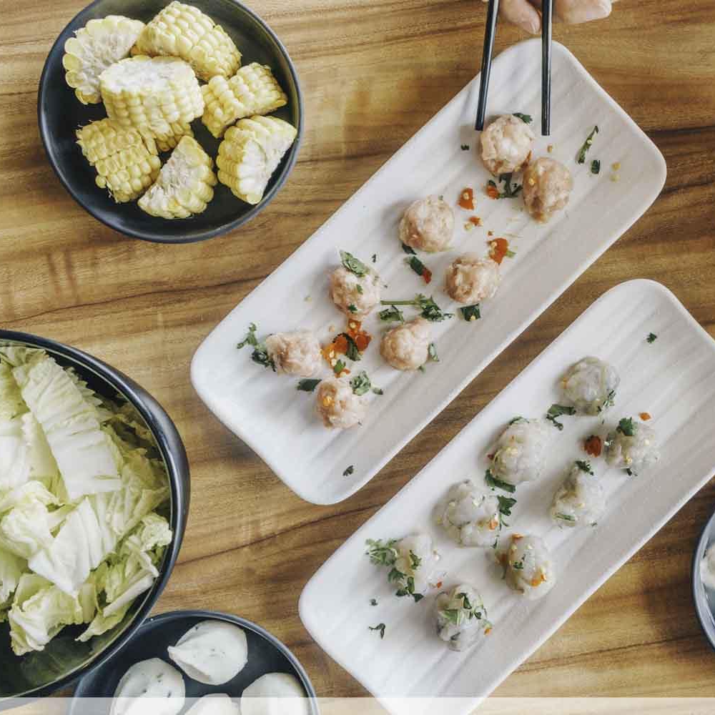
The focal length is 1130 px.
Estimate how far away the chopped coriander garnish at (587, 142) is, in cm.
63.9
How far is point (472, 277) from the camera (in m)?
0.629
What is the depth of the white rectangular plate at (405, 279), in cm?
63.9
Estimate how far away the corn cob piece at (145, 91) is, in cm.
59.1
